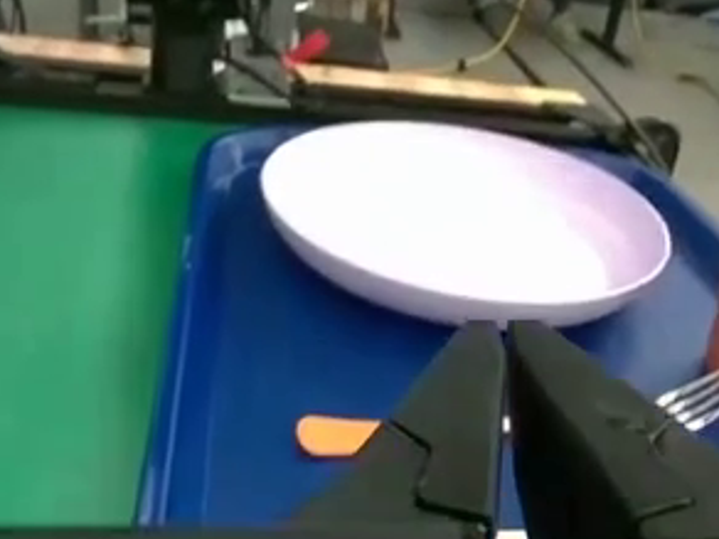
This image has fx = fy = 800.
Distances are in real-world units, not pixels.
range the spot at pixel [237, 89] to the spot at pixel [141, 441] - 14.7 inches.
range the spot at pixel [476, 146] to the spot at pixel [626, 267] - 6.4 inches.
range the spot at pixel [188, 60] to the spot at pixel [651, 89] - 129.5 inches.
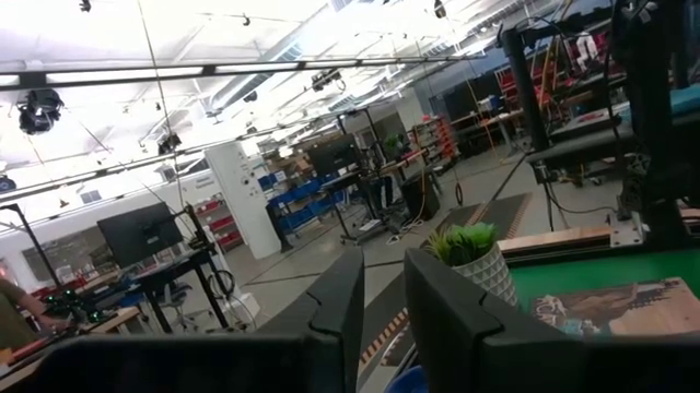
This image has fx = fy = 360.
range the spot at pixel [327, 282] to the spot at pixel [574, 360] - 2.1 inches.
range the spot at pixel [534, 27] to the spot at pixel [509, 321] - 46.9 inches.
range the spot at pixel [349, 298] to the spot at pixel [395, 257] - 161.7 inches.
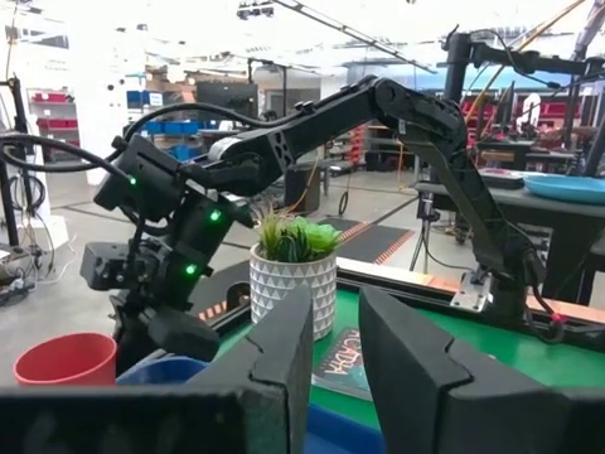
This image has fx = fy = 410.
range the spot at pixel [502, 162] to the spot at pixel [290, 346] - 90.2 inches.
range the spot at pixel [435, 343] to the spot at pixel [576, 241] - 35.4 inches.
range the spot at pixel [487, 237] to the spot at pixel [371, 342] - 26.0 inches.
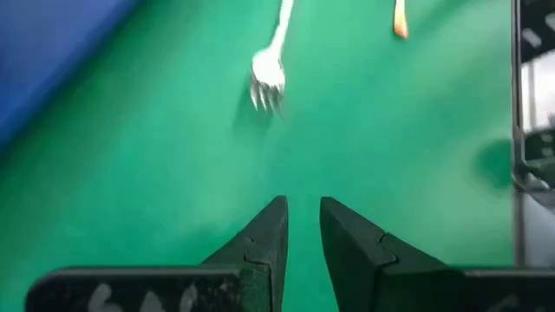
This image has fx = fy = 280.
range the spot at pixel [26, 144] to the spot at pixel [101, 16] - 4.6 inches.
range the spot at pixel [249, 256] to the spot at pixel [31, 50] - 9.0 inches.
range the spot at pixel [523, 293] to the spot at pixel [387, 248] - 1.2 inches.
